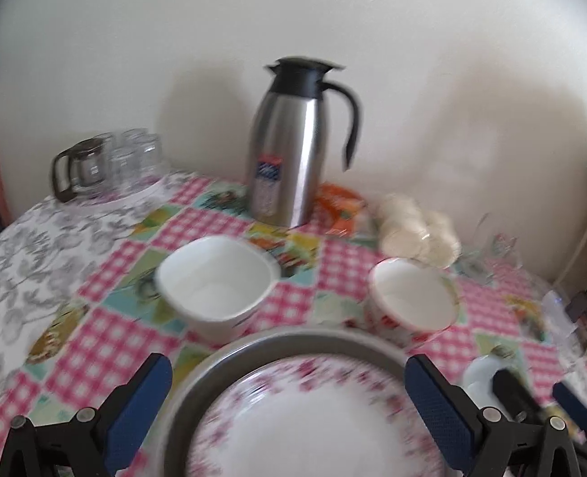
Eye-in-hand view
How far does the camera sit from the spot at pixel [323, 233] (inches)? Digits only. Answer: 18.4
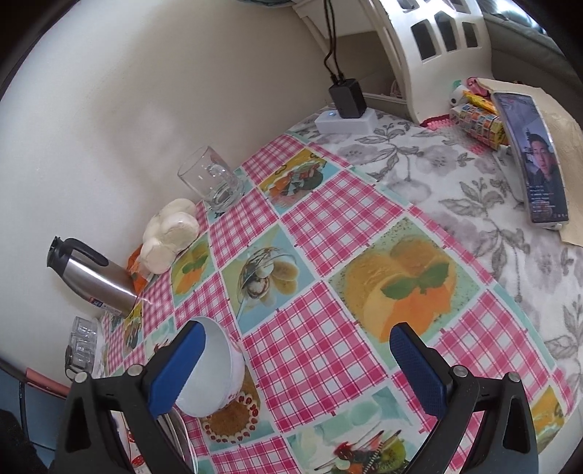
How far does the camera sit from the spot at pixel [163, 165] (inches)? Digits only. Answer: 17.2
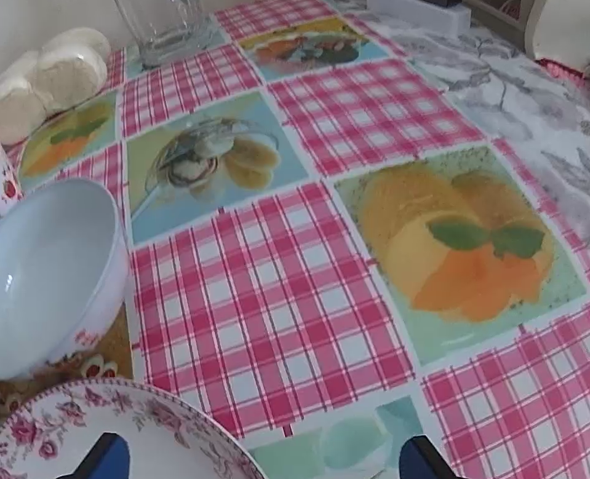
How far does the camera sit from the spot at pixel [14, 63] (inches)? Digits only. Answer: 13.1
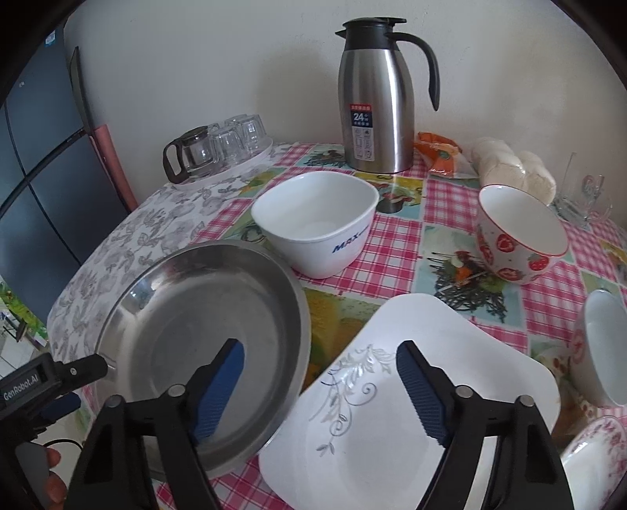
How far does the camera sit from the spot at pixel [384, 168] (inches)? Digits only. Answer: 14.1
